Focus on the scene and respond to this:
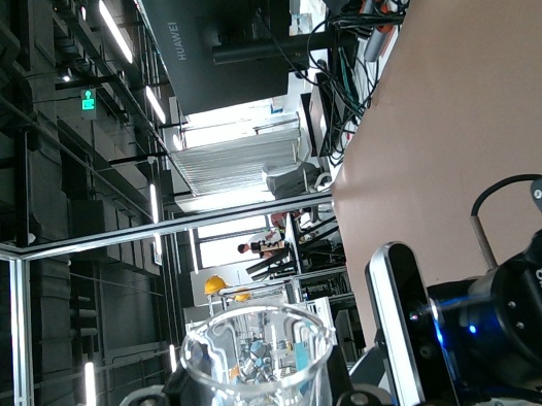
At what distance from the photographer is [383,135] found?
2.690ft

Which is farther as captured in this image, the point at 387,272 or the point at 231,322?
the point at 387,272

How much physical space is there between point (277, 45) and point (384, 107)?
30.0 cm

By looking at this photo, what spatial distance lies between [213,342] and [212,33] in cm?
90.9

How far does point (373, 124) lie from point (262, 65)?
0.355m

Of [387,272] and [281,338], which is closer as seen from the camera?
[281,338]

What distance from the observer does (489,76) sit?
43.8cm

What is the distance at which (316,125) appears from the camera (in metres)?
1.333

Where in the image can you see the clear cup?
(259, 379)

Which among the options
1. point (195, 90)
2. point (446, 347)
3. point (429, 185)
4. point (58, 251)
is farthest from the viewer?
point (58, 251)

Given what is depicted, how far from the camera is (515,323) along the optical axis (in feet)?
0.656

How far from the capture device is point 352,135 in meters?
1.116

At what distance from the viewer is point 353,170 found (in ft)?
3.630

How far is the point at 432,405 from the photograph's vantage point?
10.5 centimetres

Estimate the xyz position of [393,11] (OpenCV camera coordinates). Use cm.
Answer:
(20.4, -31.8, 66.1)

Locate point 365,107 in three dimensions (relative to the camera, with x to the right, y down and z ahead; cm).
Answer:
(22.3, -22.5, 94.0)

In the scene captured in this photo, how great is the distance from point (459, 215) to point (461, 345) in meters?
0.374

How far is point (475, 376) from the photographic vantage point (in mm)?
221
